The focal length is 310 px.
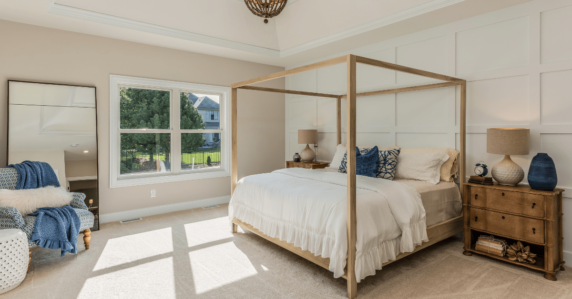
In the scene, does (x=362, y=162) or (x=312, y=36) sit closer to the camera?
(x=362, y=162)

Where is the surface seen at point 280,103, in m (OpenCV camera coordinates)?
(-0.10, -0.87, 5.71)

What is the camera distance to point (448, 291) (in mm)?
2295

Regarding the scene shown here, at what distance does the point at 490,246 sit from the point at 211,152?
13.1 ft

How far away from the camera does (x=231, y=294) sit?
2.27 metres

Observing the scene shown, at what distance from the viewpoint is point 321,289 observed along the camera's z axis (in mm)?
2330

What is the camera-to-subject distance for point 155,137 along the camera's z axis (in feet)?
14.9

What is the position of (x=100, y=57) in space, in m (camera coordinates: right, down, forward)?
(-2.37, -1.18, 3.92)

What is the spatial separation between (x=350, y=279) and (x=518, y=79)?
8.40ft

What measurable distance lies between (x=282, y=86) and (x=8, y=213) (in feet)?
13.9

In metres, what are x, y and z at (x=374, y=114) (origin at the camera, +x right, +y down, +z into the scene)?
(1.25, -0.49, 4.30)

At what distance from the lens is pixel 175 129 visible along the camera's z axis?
4.68m

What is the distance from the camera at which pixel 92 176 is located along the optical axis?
3.84 metres

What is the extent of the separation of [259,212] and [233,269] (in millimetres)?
649

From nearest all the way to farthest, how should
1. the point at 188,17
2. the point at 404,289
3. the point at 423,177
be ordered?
1. the point at 404,289
2. the point at 423,177
3. the point at 188,17

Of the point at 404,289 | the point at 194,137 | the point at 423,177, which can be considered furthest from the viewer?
the point at 194,137

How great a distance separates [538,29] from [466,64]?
0.66m

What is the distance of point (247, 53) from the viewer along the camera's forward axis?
472cm

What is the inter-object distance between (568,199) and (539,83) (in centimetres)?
109

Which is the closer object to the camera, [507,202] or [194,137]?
[507,202]

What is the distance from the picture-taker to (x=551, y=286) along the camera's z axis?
2.37 m

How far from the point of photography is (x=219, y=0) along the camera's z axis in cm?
396

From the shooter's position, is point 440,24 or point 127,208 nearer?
point 440,24
